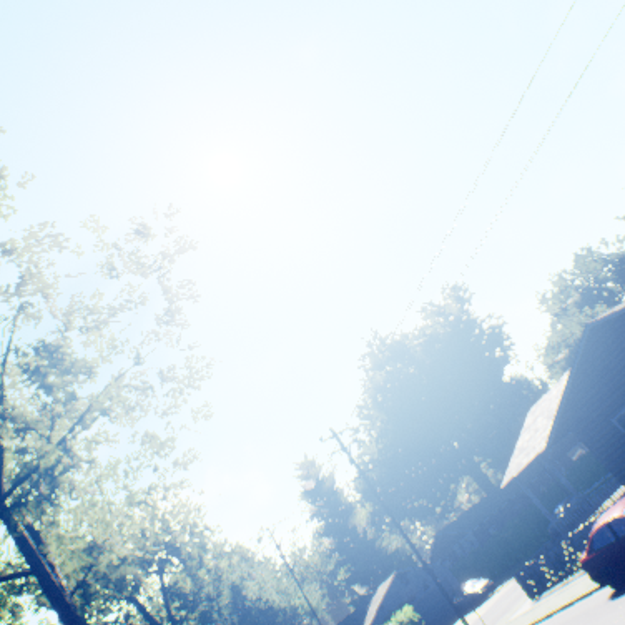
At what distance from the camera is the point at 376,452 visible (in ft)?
255

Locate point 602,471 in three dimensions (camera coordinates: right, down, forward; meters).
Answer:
(28.15, 15.02, 53.26)

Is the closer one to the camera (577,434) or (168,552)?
(577,434)

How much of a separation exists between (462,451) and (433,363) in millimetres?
12761

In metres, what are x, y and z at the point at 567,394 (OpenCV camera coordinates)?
(11.33, 3.50, 24.02)

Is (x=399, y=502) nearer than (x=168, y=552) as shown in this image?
No

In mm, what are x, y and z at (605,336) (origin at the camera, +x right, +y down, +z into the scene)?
(12206, 880, 22232)

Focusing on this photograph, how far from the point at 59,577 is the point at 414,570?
40404 mm

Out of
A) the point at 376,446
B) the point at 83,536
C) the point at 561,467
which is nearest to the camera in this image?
the point at 83,536

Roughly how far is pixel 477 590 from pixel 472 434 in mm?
30017

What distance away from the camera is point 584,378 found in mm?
23614

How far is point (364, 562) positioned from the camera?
227 feet

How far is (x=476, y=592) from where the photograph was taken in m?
44.0

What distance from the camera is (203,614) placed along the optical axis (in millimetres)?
51130

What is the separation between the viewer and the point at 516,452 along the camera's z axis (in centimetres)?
2989

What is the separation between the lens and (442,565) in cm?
5344

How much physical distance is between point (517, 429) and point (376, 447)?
63.5 feet

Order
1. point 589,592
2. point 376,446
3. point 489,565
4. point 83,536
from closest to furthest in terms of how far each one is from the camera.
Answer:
point 589,592 < point 83,536 < point 489,565 < point 376,446

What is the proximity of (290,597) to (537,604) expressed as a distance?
5916cm

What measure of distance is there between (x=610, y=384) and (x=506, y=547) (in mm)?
35904

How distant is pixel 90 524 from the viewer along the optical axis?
152ft

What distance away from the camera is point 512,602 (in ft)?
102

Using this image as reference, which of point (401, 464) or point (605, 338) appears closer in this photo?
point (605, 338)
